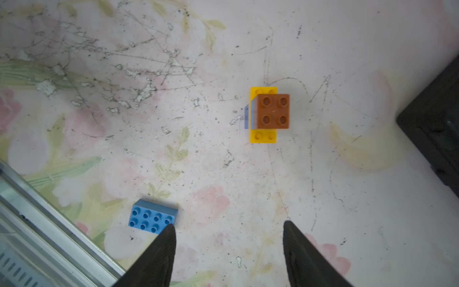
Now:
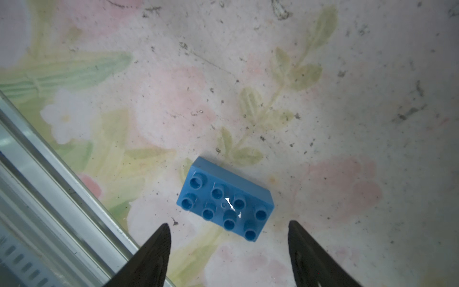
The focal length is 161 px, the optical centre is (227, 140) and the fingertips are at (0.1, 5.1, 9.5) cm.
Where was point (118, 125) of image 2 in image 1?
[96, 190]
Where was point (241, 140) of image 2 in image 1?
[159, 187]
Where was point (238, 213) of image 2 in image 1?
[158, 223]
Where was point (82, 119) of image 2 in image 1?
[76, 191]
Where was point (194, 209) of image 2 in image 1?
[136, 226]
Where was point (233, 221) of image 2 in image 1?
[155, 228]
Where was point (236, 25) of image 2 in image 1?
[148, 138]
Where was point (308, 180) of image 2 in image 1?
[195, 200]
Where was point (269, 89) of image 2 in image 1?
[167, 162]
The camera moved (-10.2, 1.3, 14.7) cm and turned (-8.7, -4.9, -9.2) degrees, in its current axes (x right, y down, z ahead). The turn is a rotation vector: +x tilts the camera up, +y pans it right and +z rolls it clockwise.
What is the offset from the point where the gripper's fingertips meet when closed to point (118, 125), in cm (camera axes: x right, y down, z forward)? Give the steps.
In image 1: (96, 190)
Lens distortion: small, but non-square pixels can throw off triangulation
Depth ≈ 12.9 cm
Right of the camera = (x - centre x) × depth / focal length = (118 - 227) × 12.9 / 161 = -8.7 cm
Down from the camera = (y - centre y) × depth / focal length = (125 - 140) × 12.9 / 161 = -1.2 cm
From the fingertips = (right, down, depth) - fingertips = (-8.7, -1.2, 12.9) - (0.1, 5.1, 9.5) = (-8.8, -6.3, 3.4) cm
Between the fingers? no
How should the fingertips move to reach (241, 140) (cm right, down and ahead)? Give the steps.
In image 1: (159, 187)
Lens distortion: small
Corrected for the turn = (159, 187) rotated by (8.7, 4.9, 9.2) degrees = (172, 151)
Shift in x = 172 - 241 = -69 px
Pixels from centre = 172 - 227 = -55 px
Depth = (focal length × move right - pixels from centre × move ahead) / shift = (161 × (-10.2) - (-55) × 14.7) / (-69) = (-1642.2 - (-808.5)) / (-69) = -833.7 / (-69) = 12.1 cm
Right of the camera = (x - centre x) × depth / focal length = (241 - 227) × 12.1 / 161 = 1.1 cm
Down from the camera = (y - centre y) × depth / focal length = (140 - 140) × 12.1 / 161 = 0.0 cm
From the fingertips = (right, down, depth) - fingertips = (1.1, 0.0, 12.1) - (0.1, 5.1, 9.5) = (1.0, -5.1, 2.6) cm
Between the fingers? no
